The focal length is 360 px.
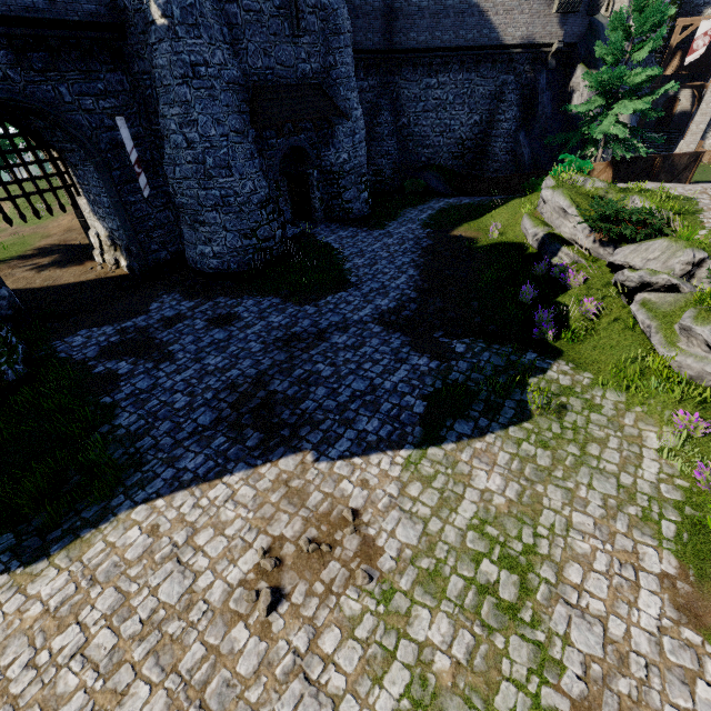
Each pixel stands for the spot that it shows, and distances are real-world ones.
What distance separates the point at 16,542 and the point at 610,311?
616 inches

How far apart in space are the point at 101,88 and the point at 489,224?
17698 mm

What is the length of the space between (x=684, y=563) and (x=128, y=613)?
28.7 feet

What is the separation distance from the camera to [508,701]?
453 centimetres

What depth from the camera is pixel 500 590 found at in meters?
5.50

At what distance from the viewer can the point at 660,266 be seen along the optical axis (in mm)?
9883

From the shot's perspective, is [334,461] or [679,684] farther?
[334,461]

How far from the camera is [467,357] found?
10.0 metres

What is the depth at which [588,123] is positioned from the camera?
20.7 metres

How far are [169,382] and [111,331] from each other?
13.9ft

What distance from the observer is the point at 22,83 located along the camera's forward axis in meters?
11.4

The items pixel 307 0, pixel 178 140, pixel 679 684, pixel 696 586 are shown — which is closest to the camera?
pixel 679 684

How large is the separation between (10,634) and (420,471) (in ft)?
22.8

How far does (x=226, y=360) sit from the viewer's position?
35.4 ft

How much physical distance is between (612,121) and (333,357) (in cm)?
2140

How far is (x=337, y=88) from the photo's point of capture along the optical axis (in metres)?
18.1

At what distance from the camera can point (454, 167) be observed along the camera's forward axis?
2650cm

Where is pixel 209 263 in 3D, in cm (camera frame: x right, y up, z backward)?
(-648, 407, -1577)

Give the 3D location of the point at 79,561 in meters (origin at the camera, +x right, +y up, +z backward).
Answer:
(-4.77, -3.56, -6.15)

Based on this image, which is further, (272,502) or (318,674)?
(272,502)

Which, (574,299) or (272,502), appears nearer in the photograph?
(272,502)

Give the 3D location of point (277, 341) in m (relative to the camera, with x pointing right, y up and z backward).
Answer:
(-2.53, 0.45, -11.50)

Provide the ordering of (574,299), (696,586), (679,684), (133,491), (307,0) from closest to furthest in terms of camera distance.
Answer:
(679,684) → (696,586) → (133,491) → (574,299) → (307,0)
